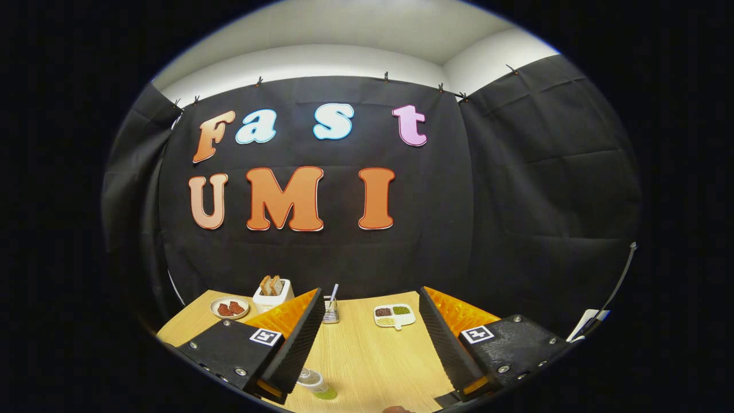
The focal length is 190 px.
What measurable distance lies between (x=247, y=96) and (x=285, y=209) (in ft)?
2.813

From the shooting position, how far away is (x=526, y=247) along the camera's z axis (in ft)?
2.044

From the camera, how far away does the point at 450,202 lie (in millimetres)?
896

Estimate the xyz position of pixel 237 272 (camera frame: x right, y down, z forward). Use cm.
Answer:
(-66.8, 33.0, 71.3)

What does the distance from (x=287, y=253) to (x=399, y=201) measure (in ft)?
1.885

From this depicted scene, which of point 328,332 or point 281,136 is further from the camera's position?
point 281,136

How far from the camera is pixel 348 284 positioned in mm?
800

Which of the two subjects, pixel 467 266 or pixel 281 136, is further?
pixel 467 266

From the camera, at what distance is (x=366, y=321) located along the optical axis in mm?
612

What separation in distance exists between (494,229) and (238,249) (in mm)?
1258

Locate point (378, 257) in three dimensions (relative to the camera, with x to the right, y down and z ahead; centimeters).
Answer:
(2.8, 22.2, 82.4)

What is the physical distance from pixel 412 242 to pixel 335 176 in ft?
1.609

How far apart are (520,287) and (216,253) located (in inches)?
59.09

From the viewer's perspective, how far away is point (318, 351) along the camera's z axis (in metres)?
0.417

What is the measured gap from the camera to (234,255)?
2.337 ft

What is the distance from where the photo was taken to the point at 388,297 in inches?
31.74

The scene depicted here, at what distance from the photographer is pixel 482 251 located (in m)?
0.851

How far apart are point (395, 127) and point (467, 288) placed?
1.074m

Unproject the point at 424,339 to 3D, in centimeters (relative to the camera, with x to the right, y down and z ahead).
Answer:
(16.8, 47.1, 46.5)

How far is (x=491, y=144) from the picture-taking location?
80.3 cm

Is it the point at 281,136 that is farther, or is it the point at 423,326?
the point at 281,136
